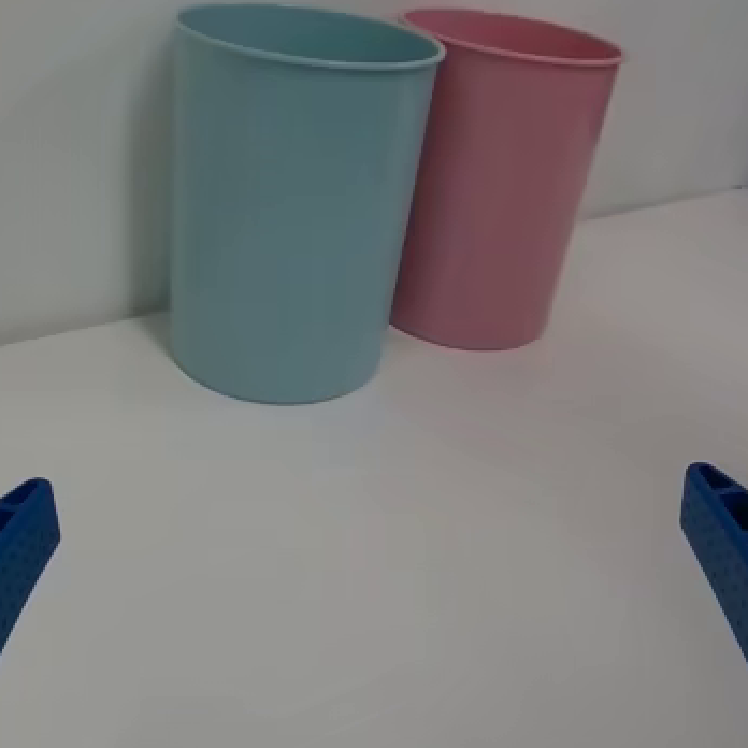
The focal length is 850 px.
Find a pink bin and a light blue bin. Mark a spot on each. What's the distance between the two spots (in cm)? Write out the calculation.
Pink bin: pixel (510, 140), depth ≈ 55.9 cm
Light blue bin: pixel (295, 170), depth ≈ 46.8 cm
Offset across the image ≈ 13.6 cm
Depth offset = 55.9 - 46.8 = 9.1 cm
Distance = sqrt(offset across the image^2 + depth offset^2) = sqrt(13.6^2 + 9.1^2) = 16.4 cm
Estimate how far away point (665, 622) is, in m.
0.41
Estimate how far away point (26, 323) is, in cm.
56.5
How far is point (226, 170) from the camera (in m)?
0.48
